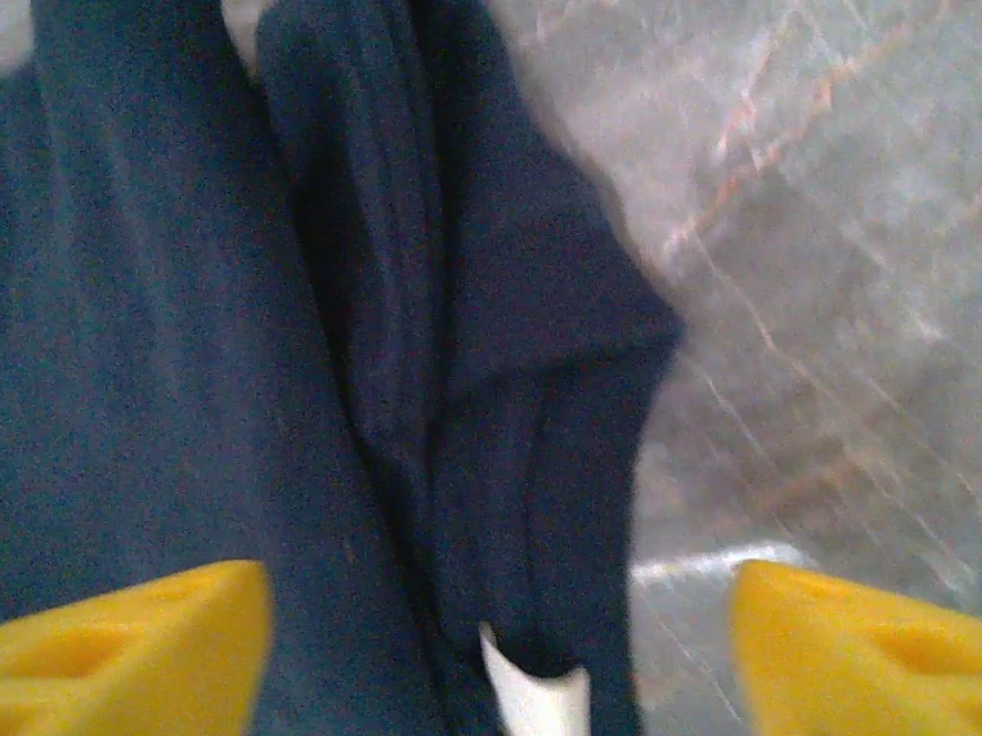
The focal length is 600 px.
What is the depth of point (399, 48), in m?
0.108
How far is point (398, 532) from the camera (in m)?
0.130
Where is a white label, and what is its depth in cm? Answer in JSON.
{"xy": [531, 698], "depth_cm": 12.3}
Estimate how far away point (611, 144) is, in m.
0.104
